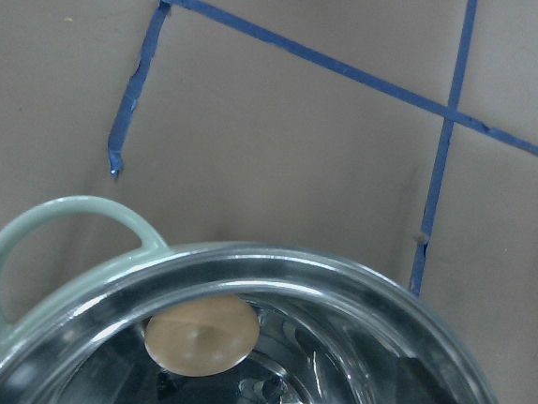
What is the remaining forward travel for the fingers to reach the pot at (351, 363)?
1. 7.2 centimeters
2. 5.1 centimeters
3. 10.3 centimeters
4. 14.7 centimeters
=> 1
Horizontal alignment with the pot at (351, 363) requires moving which way, left or right?
1. left
2. right
=> 2
